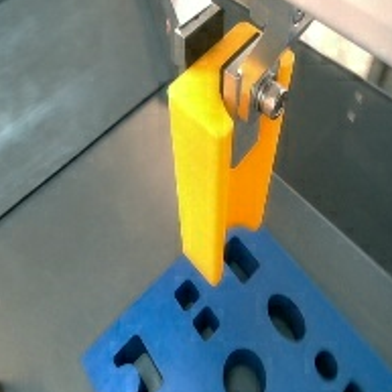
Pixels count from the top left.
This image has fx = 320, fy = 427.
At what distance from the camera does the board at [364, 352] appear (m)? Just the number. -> 0.317
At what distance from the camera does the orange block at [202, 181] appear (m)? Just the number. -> 0.140
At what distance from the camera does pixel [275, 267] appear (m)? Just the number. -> 0.366
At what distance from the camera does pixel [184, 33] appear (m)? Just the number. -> 0.122
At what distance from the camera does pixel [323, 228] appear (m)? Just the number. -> 0.443
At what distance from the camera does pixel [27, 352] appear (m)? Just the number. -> 0.388
